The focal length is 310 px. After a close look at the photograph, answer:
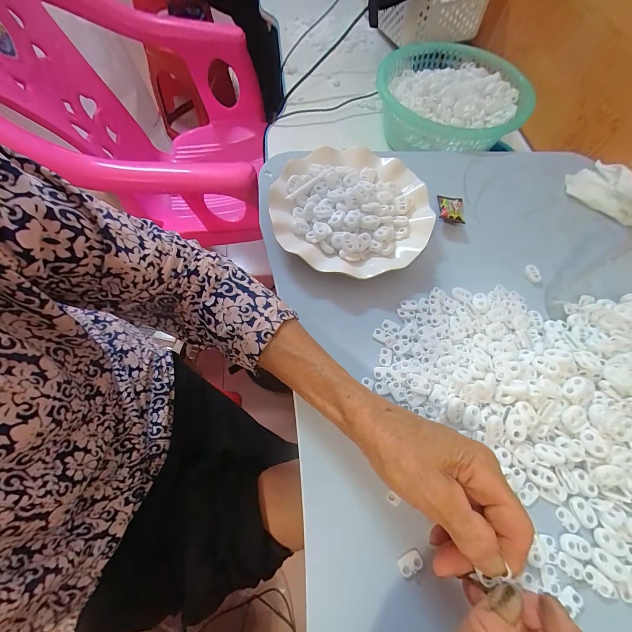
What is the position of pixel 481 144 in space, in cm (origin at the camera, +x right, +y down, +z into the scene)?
(25.2, -26.0, 46.5)

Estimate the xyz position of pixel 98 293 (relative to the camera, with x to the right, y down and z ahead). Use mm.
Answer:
(-173, -18, 244)

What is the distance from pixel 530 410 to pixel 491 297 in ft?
0.397

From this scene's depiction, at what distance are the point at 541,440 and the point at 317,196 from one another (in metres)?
0.328

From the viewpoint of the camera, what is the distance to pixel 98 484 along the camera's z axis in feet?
1.009

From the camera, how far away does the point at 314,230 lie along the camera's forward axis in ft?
1.091

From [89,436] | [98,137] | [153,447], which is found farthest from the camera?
[98,137]

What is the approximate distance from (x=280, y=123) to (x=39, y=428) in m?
0.602

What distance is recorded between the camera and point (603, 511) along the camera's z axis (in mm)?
245

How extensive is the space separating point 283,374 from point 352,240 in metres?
0.159

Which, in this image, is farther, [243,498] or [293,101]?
[293,101]

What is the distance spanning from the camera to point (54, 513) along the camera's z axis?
238 millimetres

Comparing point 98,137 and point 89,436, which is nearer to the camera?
point 89,436

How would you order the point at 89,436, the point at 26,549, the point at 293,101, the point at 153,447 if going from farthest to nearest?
the point at 293,101 → the point at 153,447 → the point at 89,436 → the point at 26,549

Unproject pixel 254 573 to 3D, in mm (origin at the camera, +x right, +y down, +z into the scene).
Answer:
(-69, 291, 346)

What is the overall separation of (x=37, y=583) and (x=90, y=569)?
0.064 metres

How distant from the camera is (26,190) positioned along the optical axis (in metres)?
0.184

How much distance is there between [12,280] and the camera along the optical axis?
0.605 feet

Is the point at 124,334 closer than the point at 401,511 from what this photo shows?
No

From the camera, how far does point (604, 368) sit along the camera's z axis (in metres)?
0.281

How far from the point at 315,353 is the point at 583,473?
0.824 feet

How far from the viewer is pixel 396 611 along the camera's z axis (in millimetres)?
214

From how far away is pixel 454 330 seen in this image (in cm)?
31.1
